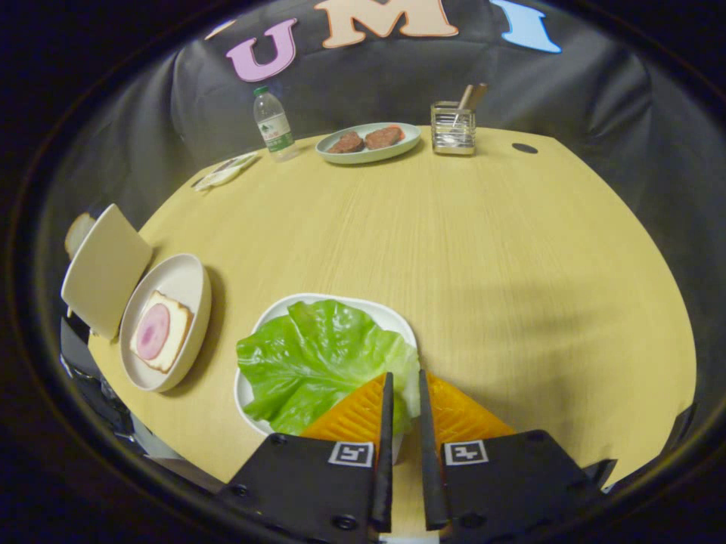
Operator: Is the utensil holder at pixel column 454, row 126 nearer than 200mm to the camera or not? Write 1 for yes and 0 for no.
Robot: 0
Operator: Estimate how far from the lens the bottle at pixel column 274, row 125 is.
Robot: Somewhere near 426mm.
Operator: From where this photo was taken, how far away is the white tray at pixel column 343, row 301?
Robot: Estimated at 202mm.
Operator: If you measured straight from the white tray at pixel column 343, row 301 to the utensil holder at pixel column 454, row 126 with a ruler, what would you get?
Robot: 391mm or so.
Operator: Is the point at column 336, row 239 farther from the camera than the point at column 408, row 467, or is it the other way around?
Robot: The point at column 336, row 239.
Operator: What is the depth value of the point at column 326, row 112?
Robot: It's about 631mm away.
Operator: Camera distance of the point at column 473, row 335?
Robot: Looks like 169mm.
